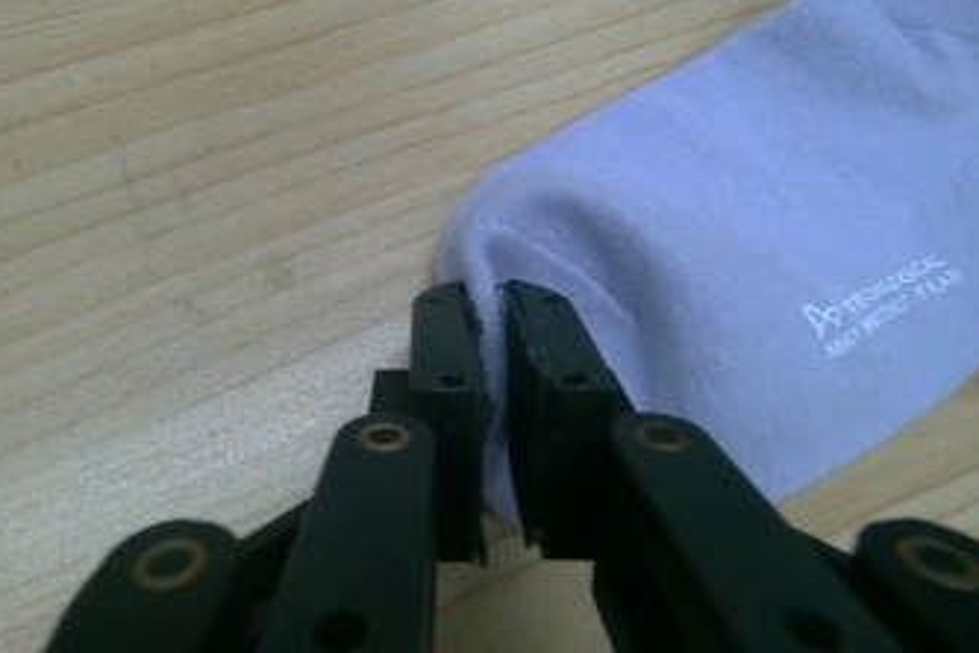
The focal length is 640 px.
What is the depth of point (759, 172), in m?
0.11
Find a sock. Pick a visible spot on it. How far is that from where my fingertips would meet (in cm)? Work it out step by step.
Where the fingertips would meet: pixel (478, 336), depth ~ 11.2 cm
Sock: pixel (777, 219), depth ~ 10.7 cm
Forward = object depth - fingertip depth = 10.7 - 11.2 = -0.5 cm
Right of the fingertips ~ 5.0 cm
Down from the fingertips ~ -2.0 cm
Distance = sqrt(forward**2 + right**2 + down**2) = sqrt((-0.5)**2 + 5.0**2 + (-2.0)**2) = 5.4 cm
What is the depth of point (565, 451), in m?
0.07
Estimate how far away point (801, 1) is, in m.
0.12
